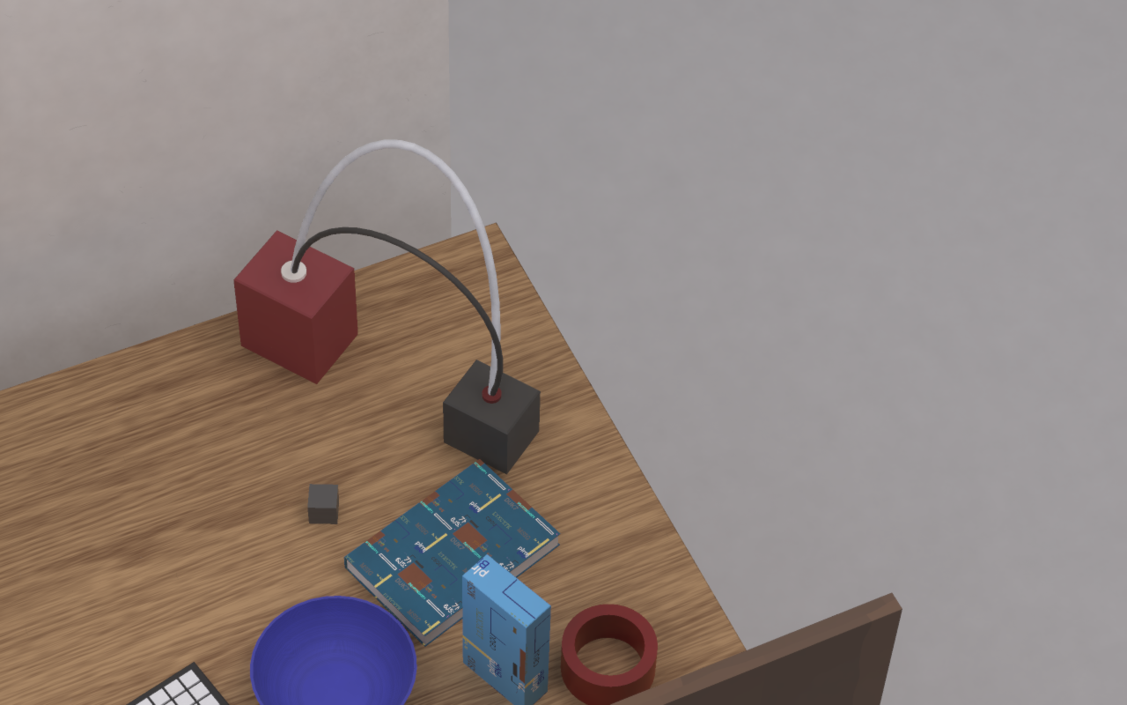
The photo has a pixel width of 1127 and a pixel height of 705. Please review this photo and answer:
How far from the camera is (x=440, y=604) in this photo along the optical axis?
9.746 ft

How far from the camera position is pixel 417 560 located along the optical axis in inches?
118.32

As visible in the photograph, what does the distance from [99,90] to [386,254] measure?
57.8 cm

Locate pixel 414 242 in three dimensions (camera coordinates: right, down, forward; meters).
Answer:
(-0.198, -0.145, 3.577)

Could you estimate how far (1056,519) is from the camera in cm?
385.3

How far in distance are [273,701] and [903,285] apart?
1.55 meters

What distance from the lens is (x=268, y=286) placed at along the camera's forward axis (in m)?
3.10

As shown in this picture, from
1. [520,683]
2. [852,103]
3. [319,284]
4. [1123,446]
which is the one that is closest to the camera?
[520,683]

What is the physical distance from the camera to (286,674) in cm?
292.5

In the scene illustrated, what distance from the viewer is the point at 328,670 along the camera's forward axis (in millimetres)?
2939

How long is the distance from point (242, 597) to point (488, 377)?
0.37m

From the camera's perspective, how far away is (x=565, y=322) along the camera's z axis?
4.05 metres

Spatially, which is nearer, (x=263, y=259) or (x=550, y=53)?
(x=263, y=259)

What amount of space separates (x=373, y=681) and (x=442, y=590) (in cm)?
12.9

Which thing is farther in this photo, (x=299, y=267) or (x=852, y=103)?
(x=852, y=103)

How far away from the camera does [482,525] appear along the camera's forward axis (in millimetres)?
3035

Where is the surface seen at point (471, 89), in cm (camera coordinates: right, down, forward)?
(-14.8, -42.2, 433.1)
